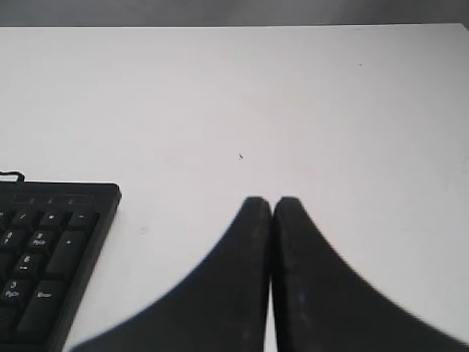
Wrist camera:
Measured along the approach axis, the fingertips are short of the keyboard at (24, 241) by 17.7 cm.
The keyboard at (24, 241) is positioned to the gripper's left.
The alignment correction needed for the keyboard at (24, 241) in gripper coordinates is 15.6 cm to the left and 11.3 cm down.
